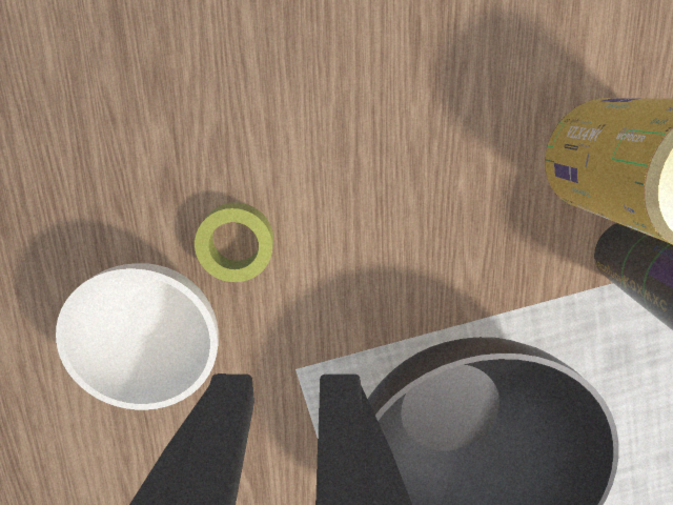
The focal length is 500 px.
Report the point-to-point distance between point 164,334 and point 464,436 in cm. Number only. 24.6
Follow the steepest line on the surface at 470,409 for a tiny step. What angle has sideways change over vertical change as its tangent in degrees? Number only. 90
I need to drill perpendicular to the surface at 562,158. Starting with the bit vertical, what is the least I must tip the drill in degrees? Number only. 90
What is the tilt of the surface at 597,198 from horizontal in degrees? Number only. 90
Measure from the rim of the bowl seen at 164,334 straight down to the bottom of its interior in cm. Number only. 4.4
